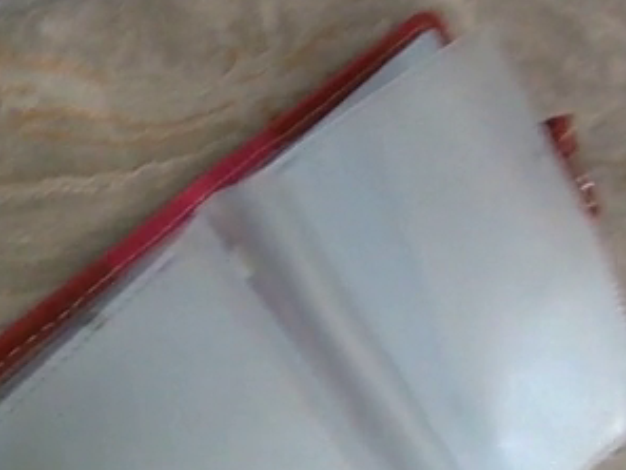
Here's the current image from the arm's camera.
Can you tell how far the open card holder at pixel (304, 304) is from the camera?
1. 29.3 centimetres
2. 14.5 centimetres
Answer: 2
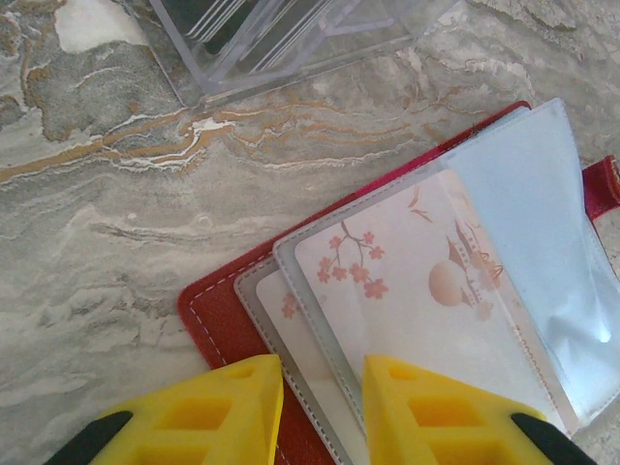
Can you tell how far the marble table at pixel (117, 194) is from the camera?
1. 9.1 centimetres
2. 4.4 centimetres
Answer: 1
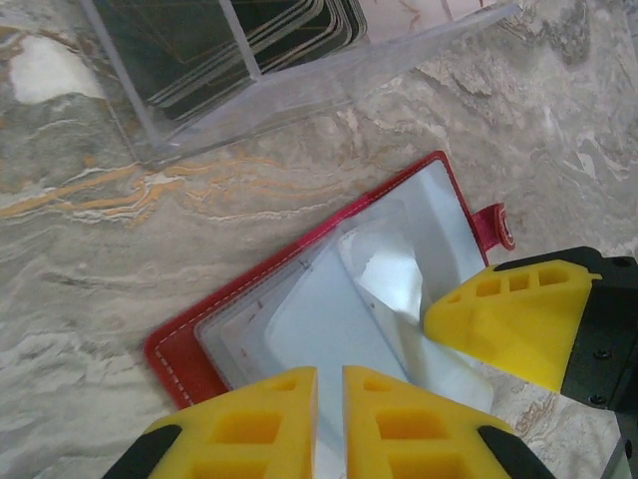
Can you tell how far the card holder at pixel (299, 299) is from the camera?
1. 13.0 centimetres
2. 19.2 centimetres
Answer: 1
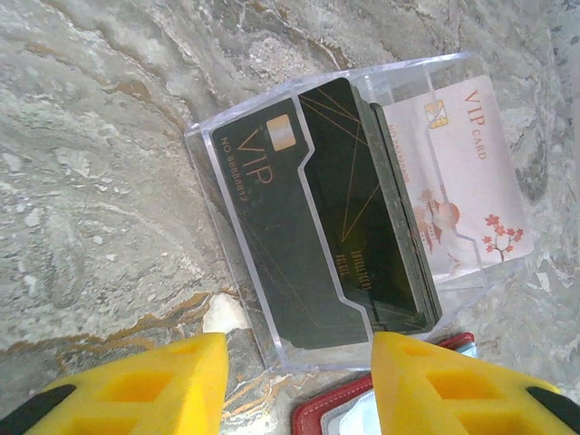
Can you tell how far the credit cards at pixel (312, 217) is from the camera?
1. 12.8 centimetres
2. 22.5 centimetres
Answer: 1
